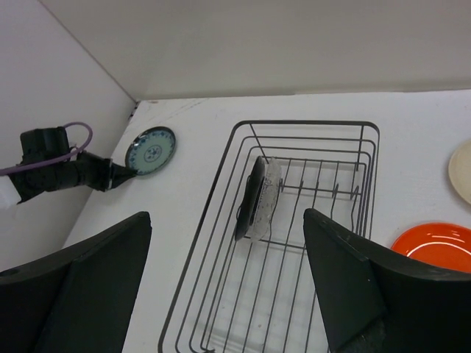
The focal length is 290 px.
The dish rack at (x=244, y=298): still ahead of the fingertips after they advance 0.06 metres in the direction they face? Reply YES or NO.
YES.
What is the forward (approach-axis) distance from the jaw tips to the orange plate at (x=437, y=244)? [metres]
0.116
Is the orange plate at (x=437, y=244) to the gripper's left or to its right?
right
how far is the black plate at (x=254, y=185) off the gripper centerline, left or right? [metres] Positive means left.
-0.033
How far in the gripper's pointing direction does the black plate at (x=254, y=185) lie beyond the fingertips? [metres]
0.201
